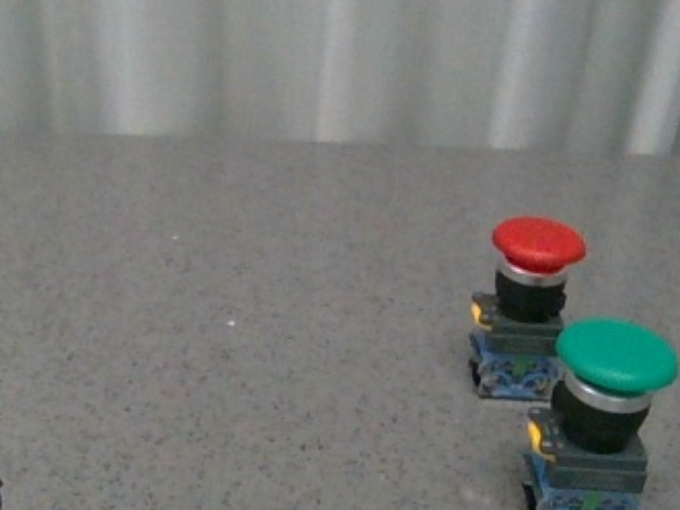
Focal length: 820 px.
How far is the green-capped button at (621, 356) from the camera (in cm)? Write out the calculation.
Actual size: about 3.7 cm
Edge pixels: (559, 356), (676, 356)
Size in the image = 676 - 559 = 117 px
Depth = focal length * actual size / size in the image = 820 * 3.7 / 117 = 25.9 cm
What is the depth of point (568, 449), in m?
0.282
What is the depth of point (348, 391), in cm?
37.4
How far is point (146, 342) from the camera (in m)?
0.407
